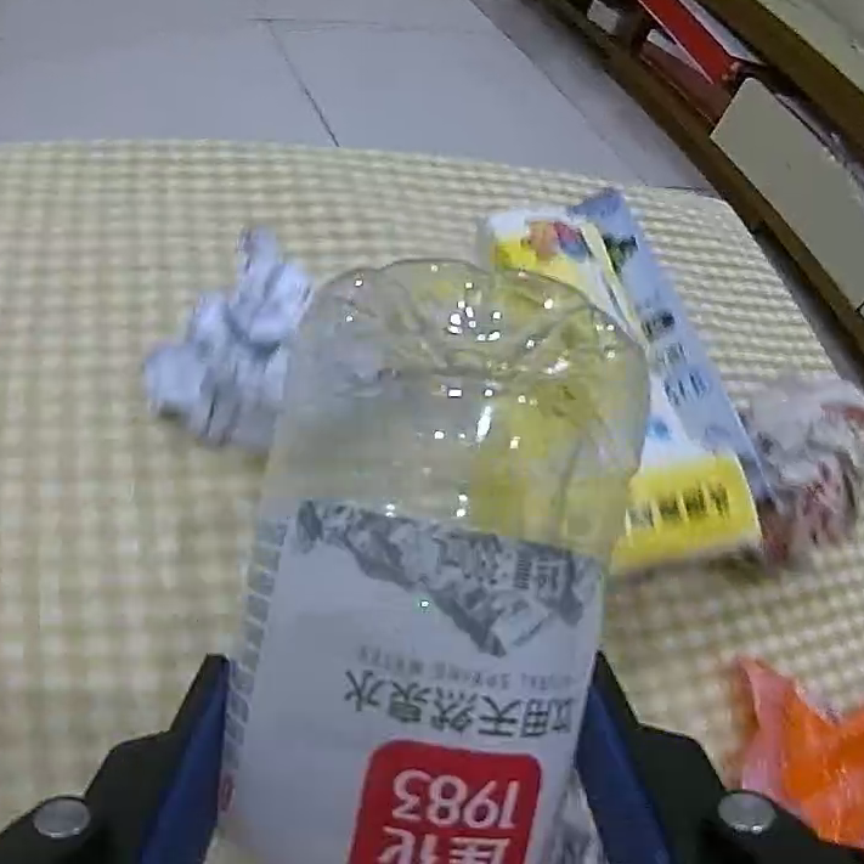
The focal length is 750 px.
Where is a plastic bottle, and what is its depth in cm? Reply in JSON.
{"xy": [456, 451], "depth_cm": 9.7}
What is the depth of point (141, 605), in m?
0.20
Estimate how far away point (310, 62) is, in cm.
121.4
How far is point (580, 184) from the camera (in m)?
0.38
